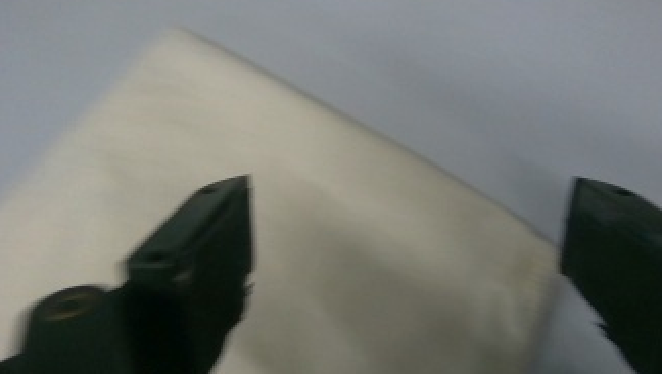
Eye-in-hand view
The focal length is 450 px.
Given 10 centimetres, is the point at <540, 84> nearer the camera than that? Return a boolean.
False
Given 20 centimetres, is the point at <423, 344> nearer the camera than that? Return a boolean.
True
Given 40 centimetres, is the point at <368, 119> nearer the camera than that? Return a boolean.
True
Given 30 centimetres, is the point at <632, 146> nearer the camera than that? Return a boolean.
True
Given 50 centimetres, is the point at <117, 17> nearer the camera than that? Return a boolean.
True
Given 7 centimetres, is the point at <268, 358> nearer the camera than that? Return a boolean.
False
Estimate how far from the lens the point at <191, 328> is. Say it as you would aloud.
Seven centimetres.
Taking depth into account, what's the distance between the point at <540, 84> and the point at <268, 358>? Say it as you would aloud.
Thirteen centimetres.
